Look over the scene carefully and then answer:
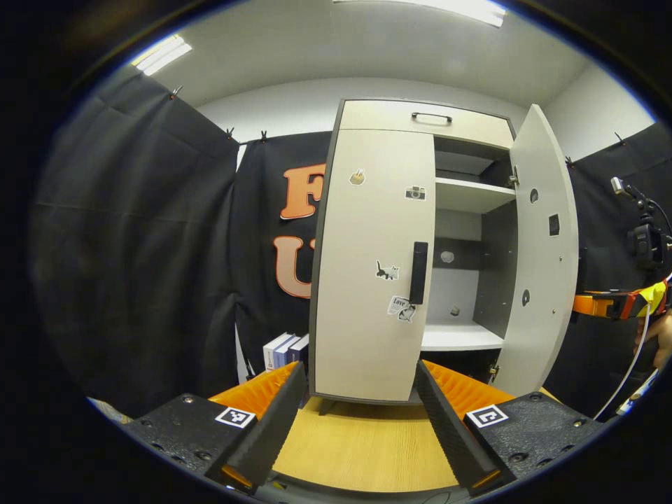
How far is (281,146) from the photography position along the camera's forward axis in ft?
3.800

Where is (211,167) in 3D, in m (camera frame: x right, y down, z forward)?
(-0.668, -0.498, 0.973)

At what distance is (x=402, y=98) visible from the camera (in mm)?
517

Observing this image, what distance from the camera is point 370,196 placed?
1.672 ft

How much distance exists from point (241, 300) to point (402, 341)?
3.041 ft

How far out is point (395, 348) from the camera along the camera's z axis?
47.7 cm

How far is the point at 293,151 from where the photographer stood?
44.74 inches

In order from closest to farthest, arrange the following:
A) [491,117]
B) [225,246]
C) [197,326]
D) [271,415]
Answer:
[271,415] → [491,117] → [197,326] → [225,246]

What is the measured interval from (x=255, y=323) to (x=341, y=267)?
0.860 metres

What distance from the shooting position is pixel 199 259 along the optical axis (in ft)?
3.073

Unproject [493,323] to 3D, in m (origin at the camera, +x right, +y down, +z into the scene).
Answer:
(0.481, 0.252, 0.534)

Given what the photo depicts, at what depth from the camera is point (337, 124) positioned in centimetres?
54.6

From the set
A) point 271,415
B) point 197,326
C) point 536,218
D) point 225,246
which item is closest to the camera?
point 271,415

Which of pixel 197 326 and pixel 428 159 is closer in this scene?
pixel 428 159

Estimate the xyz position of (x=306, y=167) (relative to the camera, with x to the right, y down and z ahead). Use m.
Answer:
(-0.167, -0.505, 1.105)

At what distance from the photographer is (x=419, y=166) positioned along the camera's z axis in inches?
19.26

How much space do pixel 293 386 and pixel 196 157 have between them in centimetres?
117.1

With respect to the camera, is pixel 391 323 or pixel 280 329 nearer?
pixel 391 323

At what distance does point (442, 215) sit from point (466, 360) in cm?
63.7

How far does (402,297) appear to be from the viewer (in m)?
0.479

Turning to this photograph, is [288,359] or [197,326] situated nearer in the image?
[288,359]

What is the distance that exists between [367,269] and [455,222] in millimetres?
464

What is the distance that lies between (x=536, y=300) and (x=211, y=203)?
1.324 m
